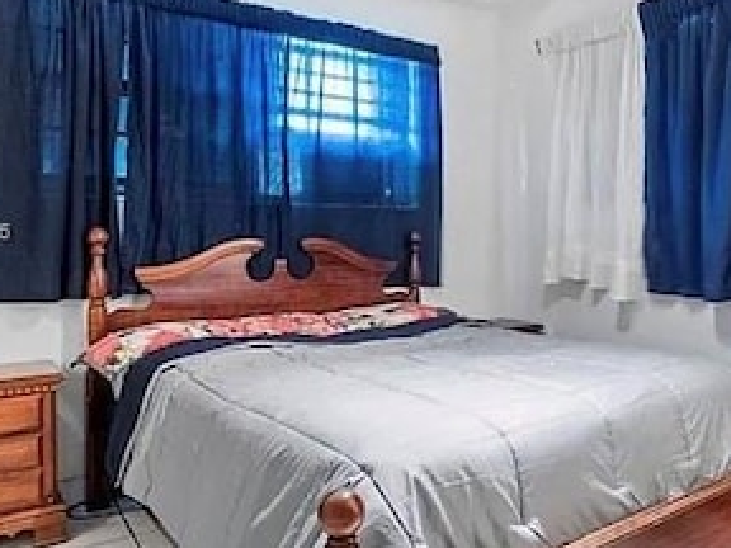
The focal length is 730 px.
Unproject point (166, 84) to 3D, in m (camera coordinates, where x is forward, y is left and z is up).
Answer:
(3.46, 0.87, 0.87)

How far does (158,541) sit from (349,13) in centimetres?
272

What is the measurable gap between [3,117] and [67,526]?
1.65 meters

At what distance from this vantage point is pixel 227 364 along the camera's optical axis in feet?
8.72

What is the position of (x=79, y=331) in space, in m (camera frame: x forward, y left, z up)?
(3.45, 1.20, -0.24)

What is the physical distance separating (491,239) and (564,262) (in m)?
0.76

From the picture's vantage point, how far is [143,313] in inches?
134

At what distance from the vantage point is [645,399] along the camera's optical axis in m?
2.01

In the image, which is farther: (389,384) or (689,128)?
(689,128)

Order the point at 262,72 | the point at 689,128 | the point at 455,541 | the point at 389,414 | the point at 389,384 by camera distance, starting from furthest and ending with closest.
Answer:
1. the point at 262,72
2. the point at 689,128
3. the point at 389,384
4. the point at 389,414
5. the point at 455,541

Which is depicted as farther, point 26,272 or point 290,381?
point 26,272

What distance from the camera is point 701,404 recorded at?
2118 mm

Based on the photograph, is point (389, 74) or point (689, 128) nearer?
point (689, 128)

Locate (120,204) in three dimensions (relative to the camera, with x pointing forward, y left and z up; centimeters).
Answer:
(342, 104, 32)

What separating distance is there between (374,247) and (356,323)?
68 centimetres

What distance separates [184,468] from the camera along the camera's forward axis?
7.35ft

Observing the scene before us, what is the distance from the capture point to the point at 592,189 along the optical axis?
3753 mm

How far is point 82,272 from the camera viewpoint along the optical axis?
11.0 ft

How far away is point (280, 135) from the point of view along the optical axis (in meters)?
3.77

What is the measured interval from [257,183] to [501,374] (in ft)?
6.14

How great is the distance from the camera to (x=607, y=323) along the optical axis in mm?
3790

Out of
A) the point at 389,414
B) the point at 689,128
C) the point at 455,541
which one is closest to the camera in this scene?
the point at 455,541

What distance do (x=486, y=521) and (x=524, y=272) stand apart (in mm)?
2976
